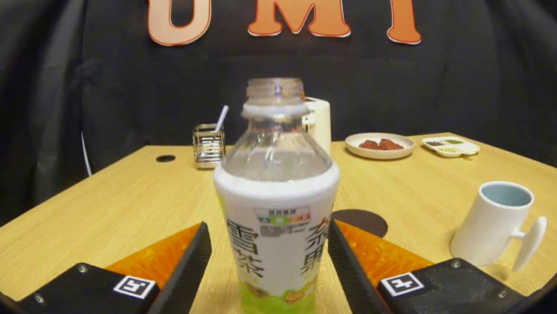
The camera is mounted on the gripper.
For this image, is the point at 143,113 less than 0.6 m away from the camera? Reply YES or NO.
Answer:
NO
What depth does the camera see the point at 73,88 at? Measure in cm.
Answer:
That's 62.8 cm.
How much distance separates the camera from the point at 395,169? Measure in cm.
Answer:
It's about 47.2 cm away.
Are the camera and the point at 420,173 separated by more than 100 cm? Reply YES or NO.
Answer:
NO
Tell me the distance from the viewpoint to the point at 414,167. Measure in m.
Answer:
Close to 0.472 m.
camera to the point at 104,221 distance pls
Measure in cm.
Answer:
29.1 cm, roughly.
